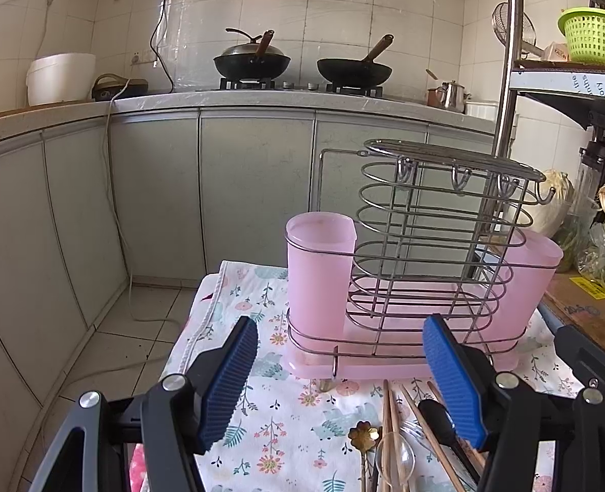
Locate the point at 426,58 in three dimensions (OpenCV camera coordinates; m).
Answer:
(0.613, -0.973, 1.320)

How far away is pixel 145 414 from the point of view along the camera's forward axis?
0.217 feet

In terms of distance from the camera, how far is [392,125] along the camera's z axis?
973 millimetres

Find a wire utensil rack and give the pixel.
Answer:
[431, 251]

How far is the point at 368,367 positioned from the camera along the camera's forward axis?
0.954 ft

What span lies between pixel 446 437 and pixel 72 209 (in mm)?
1077

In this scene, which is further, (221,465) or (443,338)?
(221,465)

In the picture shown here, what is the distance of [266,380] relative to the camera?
1.023 feet

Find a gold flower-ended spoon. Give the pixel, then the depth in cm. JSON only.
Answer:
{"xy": [363, 442], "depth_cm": 24.2}

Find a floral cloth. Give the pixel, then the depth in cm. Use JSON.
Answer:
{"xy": [283, 470], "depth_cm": 22.1}

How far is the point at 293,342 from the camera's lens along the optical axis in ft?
1.02

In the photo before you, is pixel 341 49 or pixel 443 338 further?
pixel 341 49

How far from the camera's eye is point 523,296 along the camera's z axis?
0.25 meters

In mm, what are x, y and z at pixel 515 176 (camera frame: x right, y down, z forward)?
(162, -54, 196)

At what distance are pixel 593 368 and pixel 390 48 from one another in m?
1.65

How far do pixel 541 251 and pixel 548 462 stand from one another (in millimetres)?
222

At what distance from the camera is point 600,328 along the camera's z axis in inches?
11.91

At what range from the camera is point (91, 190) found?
2.964 ft

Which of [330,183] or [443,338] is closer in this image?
[443,338]

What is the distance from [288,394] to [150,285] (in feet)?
3.80
